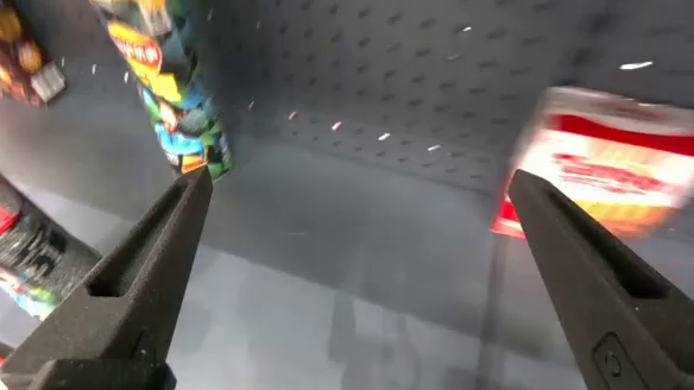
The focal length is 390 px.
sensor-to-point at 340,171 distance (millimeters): 451
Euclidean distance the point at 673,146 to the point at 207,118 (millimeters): 400
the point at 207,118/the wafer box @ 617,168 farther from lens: point at 207,118
